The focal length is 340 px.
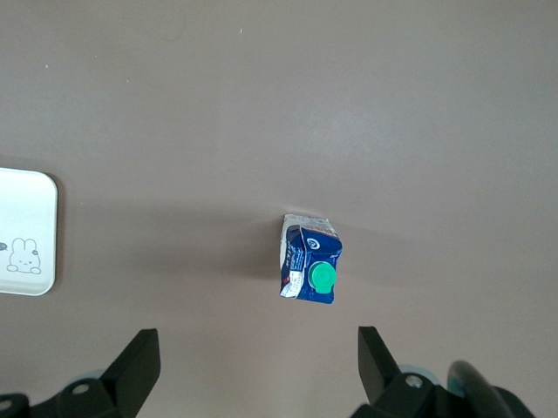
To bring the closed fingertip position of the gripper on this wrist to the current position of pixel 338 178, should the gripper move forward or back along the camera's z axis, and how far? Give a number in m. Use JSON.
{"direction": "forward", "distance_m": 0.412}

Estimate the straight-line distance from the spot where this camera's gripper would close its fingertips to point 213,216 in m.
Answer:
0.44

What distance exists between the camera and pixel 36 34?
1.797 ft

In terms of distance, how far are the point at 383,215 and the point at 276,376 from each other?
35.4 cm

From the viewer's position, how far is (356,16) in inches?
21.32

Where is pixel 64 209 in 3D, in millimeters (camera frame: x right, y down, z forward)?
(-377, -2, 584)

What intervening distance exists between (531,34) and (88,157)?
762 millimetres

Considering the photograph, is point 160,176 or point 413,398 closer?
point 413,398

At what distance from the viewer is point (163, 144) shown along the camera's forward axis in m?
0.57

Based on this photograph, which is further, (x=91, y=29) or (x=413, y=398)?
(x=91, y=29)

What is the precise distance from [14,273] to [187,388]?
1.224ft

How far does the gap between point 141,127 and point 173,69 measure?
11.0 cm

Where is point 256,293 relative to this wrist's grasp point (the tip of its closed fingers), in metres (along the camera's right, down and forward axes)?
(-0.032, 0.090, 0.439)

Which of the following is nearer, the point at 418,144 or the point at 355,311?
the point at 418,144

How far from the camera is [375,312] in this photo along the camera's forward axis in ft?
1.99

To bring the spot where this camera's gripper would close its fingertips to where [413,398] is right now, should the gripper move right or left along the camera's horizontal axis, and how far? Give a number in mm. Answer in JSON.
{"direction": "right", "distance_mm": 49}

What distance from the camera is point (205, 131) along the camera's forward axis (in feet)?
1.86

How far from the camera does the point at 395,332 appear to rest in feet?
2.00

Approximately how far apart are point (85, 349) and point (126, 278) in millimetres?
163

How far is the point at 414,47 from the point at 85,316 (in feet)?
2.42

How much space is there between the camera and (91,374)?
2.044 ft

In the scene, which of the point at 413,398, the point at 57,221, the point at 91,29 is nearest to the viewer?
the point at 413,398

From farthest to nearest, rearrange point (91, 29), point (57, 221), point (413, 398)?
point (57, 221)
point (91, 29)
point (413, 398)

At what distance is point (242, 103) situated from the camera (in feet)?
1.84

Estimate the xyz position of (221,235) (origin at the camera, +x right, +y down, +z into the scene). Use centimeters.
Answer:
(-10.3, 4.4, 58.9)

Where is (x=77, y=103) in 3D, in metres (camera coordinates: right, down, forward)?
(-0.342, -0.180, 0.561)

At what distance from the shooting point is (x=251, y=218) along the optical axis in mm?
585
